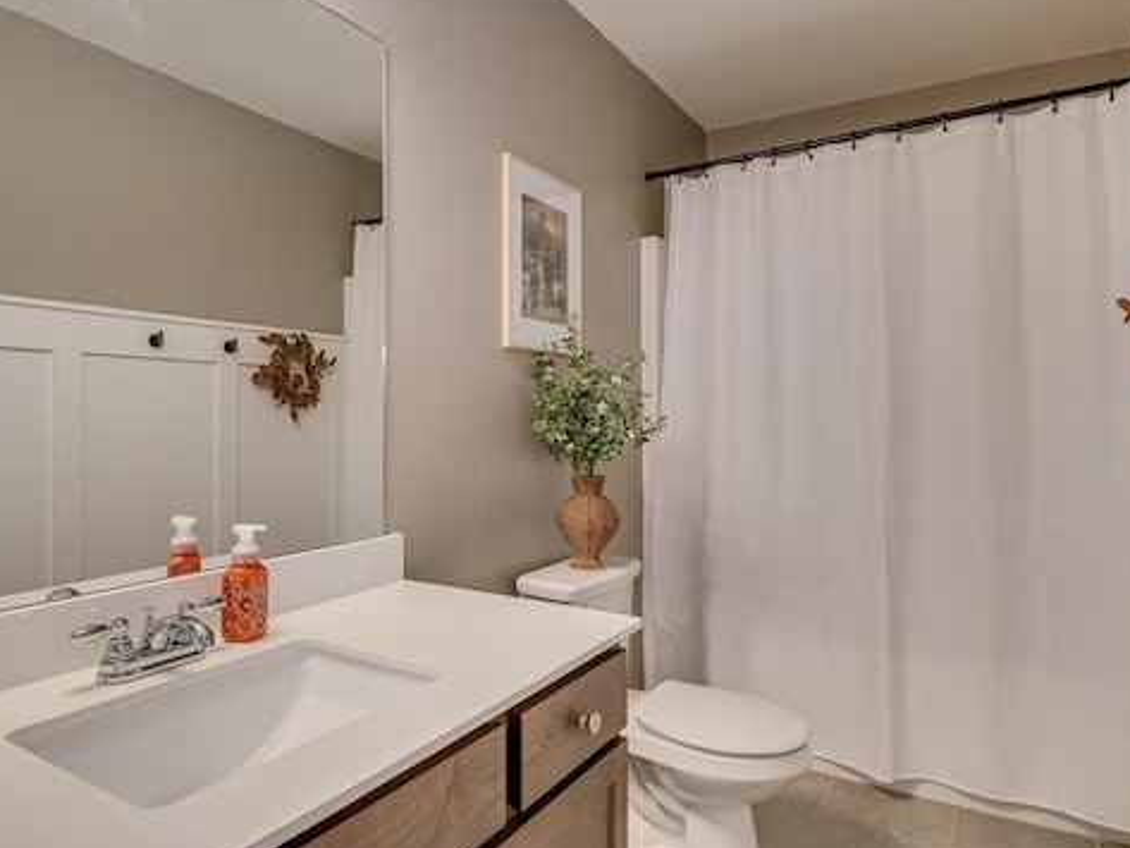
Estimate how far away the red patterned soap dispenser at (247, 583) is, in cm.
116.1
